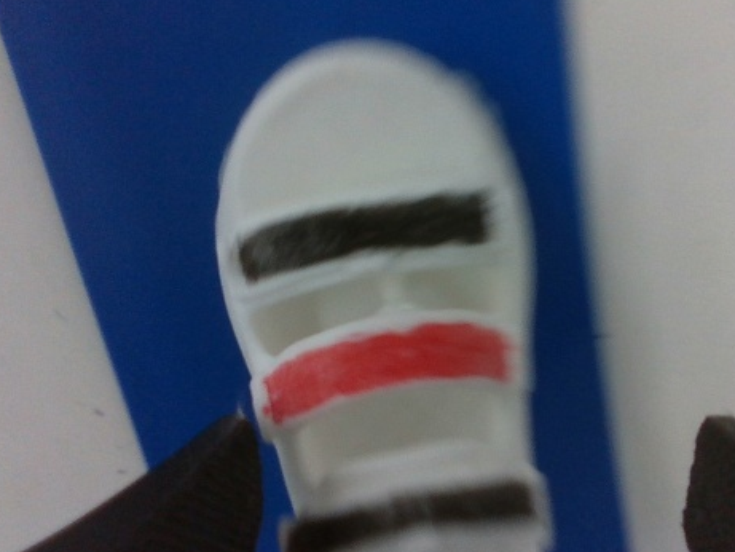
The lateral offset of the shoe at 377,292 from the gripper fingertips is 15 millimetres left.
